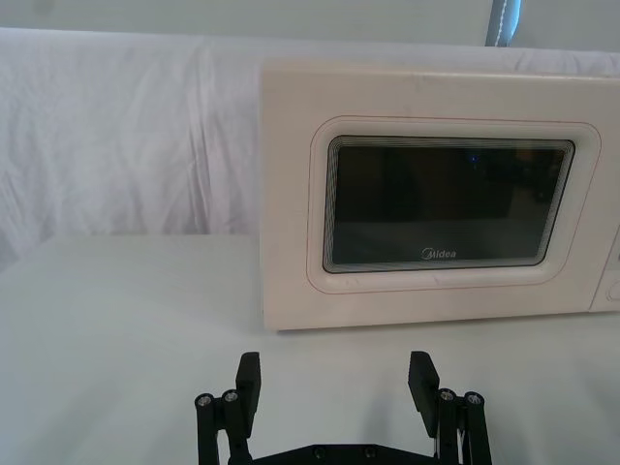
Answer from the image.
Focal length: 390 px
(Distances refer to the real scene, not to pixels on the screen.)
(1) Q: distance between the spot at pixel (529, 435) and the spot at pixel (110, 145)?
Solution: 686 millimeters
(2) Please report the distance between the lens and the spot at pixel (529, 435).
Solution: 290 millimeters
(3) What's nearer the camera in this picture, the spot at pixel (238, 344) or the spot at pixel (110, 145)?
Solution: the spot at pixel (238, 344)
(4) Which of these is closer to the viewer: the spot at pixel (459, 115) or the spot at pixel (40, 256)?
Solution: the spot at pixel (459, 115)
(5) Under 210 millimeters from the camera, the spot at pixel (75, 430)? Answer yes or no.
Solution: no
